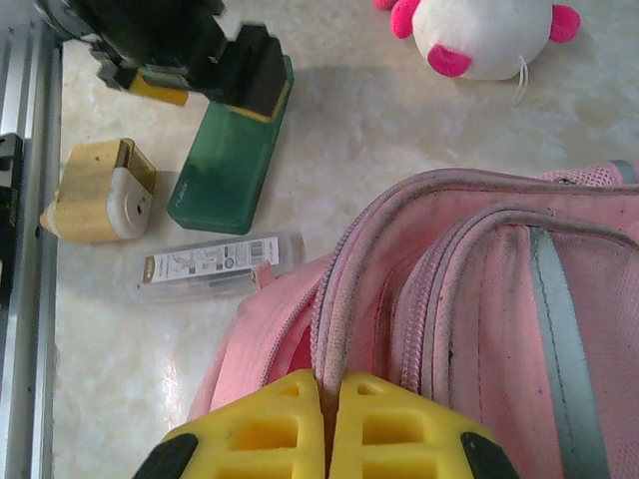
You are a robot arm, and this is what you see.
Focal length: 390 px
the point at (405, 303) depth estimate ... 12.7 centimetres
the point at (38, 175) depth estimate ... 41.0 centimetres
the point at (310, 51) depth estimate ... 43.3 centimetres
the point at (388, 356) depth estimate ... 11.8 centimetres
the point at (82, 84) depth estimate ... 45.6 centimetres
